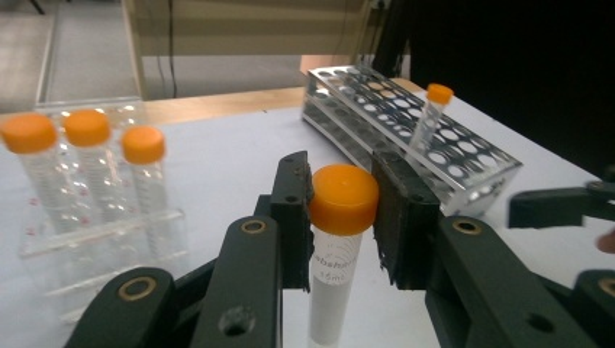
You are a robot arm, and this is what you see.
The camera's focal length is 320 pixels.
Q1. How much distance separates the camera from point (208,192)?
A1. Roughly 30.8 cm.

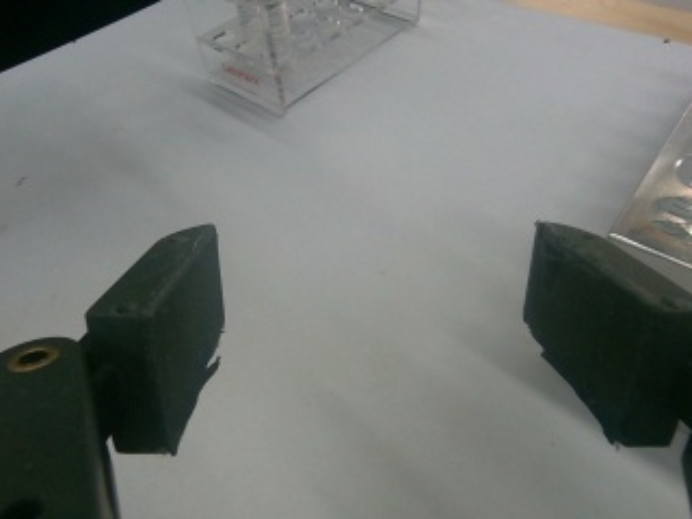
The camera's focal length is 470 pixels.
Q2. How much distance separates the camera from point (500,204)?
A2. Roughly 24.5 cm.

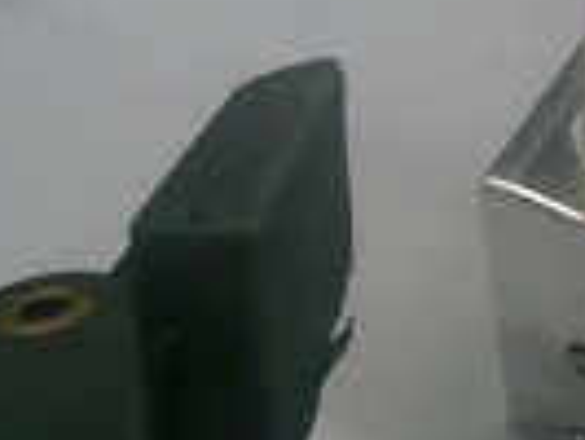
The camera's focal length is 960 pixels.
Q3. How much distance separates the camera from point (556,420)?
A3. Roughly 16.3 cm.

